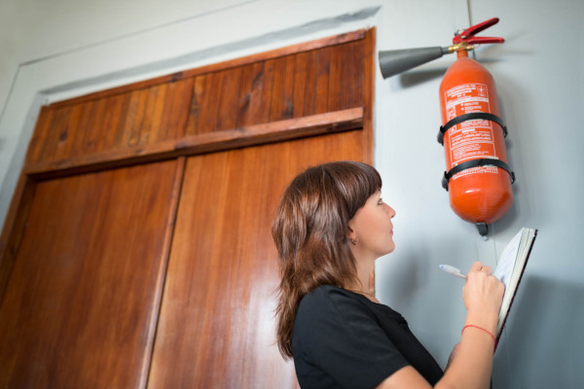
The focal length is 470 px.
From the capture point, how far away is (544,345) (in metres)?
1.15

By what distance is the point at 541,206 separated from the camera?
4.24 feet

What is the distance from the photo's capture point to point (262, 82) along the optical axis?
6.56ft

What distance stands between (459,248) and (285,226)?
22.7 inches

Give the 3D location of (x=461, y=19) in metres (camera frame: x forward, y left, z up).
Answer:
(1.64, -0.60, 0.61)

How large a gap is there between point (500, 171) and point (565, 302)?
37 cm

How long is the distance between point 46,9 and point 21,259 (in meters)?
1.56

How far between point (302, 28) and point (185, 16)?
683 millimetres

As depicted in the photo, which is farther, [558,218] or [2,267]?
[2,267]

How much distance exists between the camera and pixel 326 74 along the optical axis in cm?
187

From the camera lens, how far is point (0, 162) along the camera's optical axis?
92.4 inches

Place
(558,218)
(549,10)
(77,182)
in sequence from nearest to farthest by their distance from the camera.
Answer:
(558,218)
(549,10)
(77,182)

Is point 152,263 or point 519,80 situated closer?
point 519,80

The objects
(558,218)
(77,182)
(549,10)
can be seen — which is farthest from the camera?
(77,182)

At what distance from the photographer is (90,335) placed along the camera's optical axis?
184 cm

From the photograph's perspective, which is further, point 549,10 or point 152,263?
point 152,263

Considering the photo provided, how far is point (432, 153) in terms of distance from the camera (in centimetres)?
149

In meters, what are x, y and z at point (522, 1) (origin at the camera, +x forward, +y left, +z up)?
(1.60, -0.79, 0.66)

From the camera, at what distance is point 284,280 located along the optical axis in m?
1.01

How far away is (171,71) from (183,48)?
125mm

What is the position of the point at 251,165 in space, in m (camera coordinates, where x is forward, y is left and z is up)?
(1.89, 0.16, 0.12)

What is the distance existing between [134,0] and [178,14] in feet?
1.20

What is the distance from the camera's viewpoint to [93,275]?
1.96 meters
